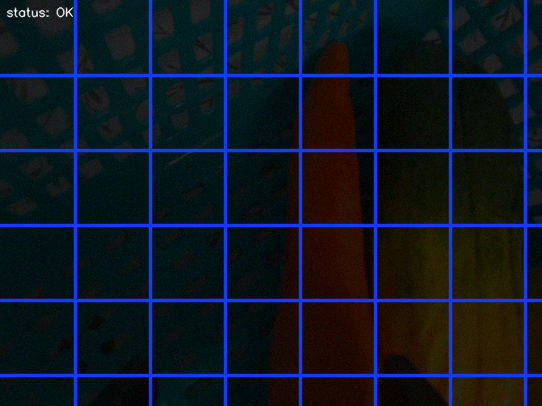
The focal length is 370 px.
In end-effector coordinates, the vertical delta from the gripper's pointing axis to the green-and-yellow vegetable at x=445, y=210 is 2.6 centimeters up.
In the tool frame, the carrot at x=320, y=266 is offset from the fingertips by 1.7 centimeters to the right, 1.2 centimeters up and 2.6 centimeters forward.
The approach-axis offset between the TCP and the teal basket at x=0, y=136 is 1.7 centimeters.
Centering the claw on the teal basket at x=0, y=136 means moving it 5.9 centimeters to the left and 5.6 centimeters up.
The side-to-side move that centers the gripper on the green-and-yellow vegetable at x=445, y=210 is 5.5 centimeters to the right.
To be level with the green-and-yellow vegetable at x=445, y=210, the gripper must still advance 3.2 centimeters.
